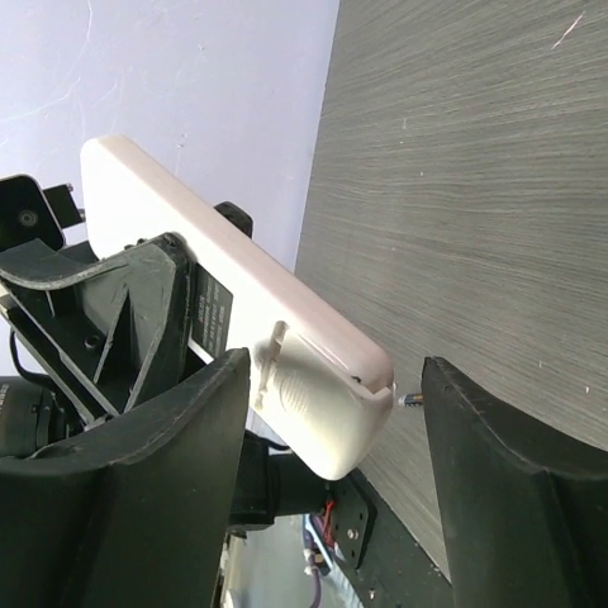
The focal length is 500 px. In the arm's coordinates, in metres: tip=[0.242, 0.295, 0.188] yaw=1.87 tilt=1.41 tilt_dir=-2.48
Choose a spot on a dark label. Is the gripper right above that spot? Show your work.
Dark label: pixel (209, 318)
Going straight down, the gripper lands at: (334, 363)
Offset right in the picture ≈ -0.023 m
Offset up in the picture ≈ 0.016 m
Picture right, in the arm's axes = (cos(yaw), sin(yaw)) = (cos(1.87), sin(1.87)) = (-0.295, 0.956)
Picture up, in the arm's axes = (-sin(yaw), cos(yaw)) = (-0.956, -0.295)
Move = offset right × picture right + offset up × picture up = -0.023 × (-0.295, 0.956) + 0.016 × (-0.956, -0.295) = (-0.009, -0.027) m
Target = tip + move = (0.242, 0.295) + (-0.009, -0.027) = (0.233, 0.268) m
Length of the move = √((-0.009)² + (-0.027)²) = 0.028 m
Lined up (within 0.02 m)? 0.028 ≥ 0.02, so no
